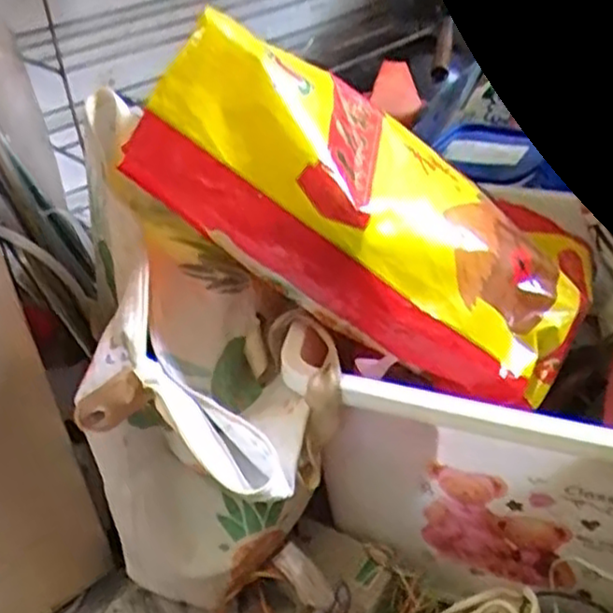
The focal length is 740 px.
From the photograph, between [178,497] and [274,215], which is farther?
[178,497]

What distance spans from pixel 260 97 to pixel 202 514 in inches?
14.36

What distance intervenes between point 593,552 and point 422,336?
22.4 centimetres

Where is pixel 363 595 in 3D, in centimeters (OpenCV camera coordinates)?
(5.5, 27.7, 70.4)

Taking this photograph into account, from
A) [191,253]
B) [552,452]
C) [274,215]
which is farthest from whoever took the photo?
[191,253]

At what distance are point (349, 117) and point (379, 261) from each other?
0.462ft

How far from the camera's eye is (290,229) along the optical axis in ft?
1.78

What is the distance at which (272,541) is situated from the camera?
0.71m

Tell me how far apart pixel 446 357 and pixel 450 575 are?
234 mm

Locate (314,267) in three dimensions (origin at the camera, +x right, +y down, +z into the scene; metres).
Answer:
(0.006, -0.030, 0.565)

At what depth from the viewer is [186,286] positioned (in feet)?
2.14

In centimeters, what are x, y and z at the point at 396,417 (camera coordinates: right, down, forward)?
(7.5, 9.3, 61.8)

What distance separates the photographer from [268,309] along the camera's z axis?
0.70 metres

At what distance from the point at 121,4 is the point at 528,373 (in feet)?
3.86

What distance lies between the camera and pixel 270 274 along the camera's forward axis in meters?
0.56

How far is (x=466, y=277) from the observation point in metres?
0.62

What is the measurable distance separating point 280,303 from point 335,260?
154 millimetres

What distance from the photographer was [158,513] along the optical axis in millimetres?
638

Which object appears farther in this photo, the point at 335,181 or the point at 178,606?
the point at 178,606

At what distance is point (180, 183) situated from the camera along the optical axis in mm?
521

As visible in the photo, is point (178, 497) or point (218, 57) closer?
point (218, 57)

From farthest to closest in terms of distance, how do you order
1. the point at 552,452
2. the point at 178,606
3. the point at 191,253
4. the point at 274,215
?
the point at 178,606
the point at 191,253
the point at 552,452
the point at 274,215

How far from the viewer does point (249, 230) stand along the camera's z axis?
1.757ft
